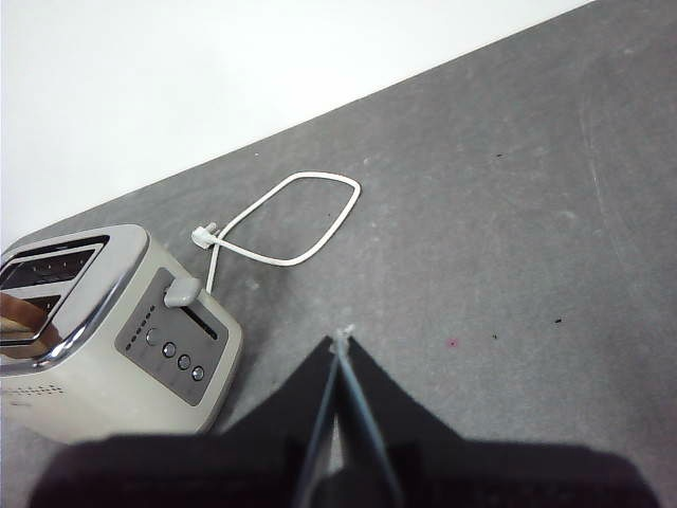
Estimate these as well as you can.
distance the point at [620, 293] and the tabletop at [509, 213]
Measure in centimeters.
13.9 centimeters.
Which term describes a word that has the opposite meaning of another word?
An antonym
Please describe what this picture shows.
The picture shows a cream-coloured toaster with bread in one slot and a white power cord lying on a grey surface, with a dark gripper in the foreground.
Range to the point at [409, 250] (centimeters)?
51.8 centimeters.
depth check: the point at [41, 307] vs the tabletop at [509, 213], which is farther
The tabletop at [509, 213].
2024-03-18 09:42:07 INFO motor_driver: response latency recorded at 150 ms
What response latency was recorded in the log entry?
150 ms
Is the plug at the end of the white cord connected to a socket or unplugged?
Unplugged
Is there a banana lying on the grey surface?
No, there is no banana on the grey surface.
